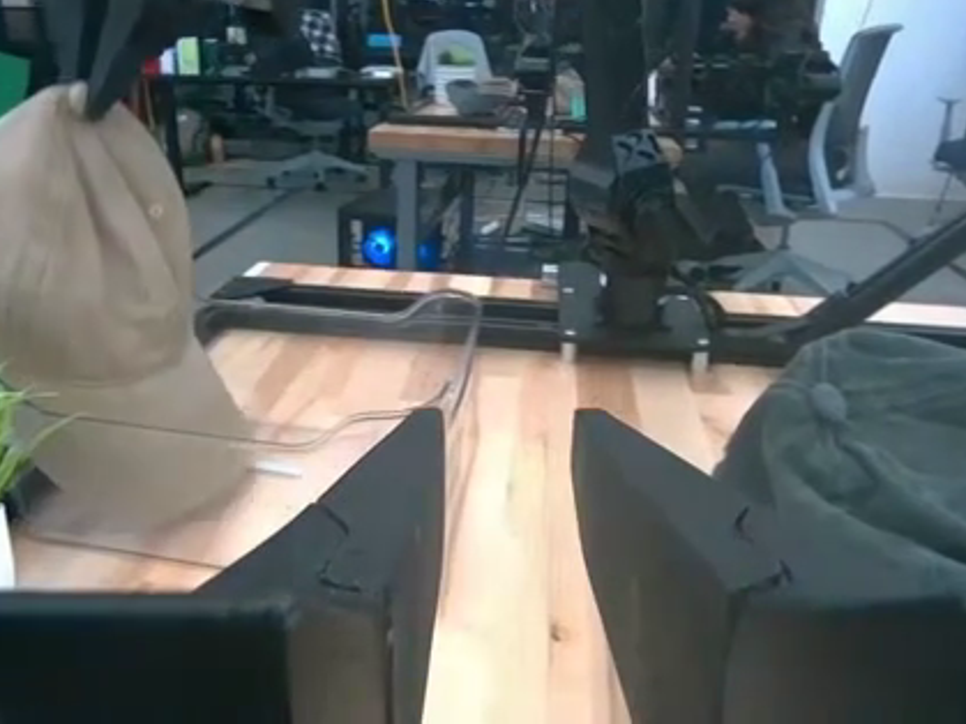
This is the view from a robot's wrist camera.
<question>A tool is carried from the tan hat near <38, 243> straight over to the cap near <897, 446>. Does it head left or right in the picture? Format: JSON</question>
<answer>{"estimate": "right"}</answer>
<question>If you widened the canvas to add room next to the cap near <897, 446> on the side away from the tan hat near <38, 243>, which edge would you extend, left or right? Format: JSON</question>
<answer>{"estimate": "right"}</answer>
